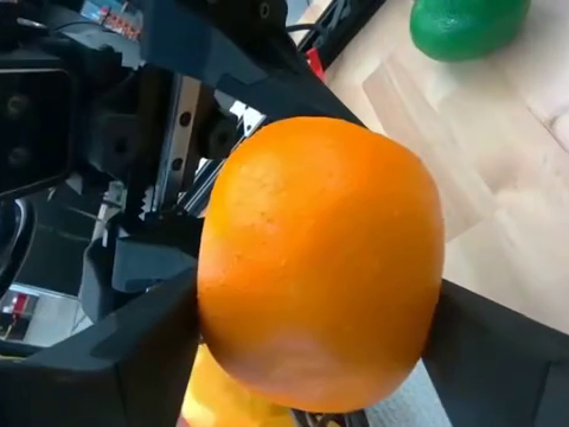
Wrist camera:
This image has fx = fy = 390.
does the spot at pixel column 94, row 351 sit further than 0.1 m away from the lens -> No.
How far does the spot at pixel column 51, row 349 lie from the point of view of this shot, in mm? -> I'd estimate 61 mm.
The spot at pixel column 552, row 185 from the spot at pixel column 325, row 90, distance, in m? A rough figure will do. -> My estimate is 0.18 m.
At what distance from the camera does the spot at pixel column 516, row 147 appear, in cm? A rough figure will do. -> 26 cm, roughly.
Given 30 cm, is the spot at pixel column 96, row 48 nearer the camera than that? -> Yes.
